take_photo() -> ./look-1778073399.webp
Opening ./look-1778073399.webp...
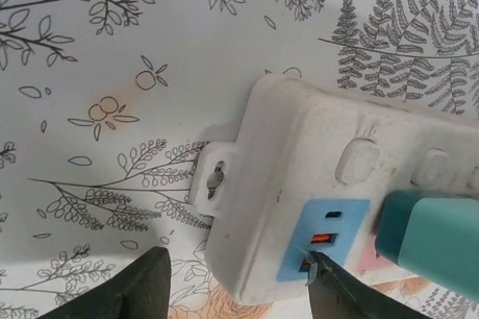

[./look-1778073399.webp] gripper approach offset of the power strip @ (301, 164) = 0.008 m
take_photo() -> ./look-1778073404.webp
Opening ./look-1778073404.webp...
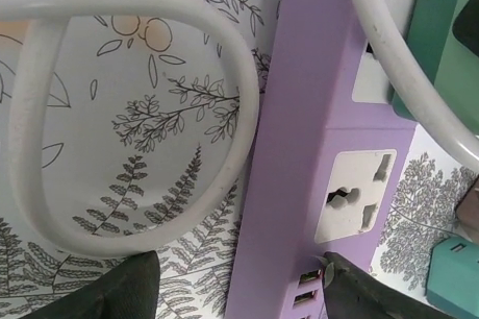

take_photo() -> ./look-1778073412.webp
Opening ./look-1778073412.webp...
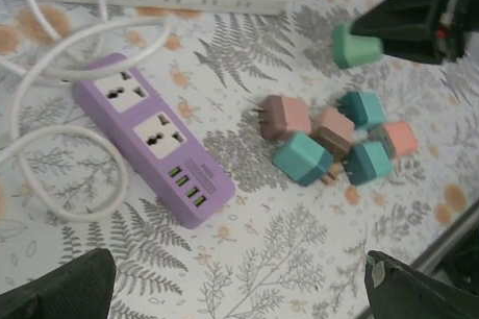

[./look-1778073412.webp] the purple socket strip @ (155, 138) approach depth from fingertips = 0.177 m
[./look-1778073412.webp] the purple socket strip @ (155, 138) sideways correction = 0.069 m to the left
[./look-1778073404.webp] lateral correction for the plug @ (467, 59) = Right
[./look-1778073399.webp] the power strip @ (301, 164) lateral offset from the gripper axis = 0.019 m to the right
